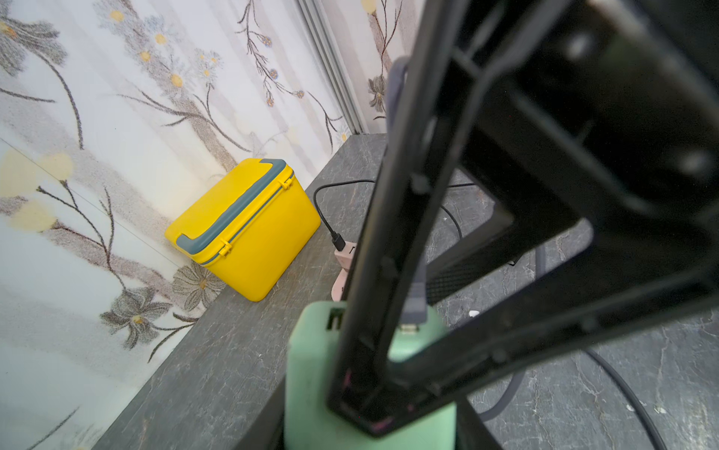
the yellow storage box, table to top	156 millimeters
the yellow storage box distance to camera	418 millimeters
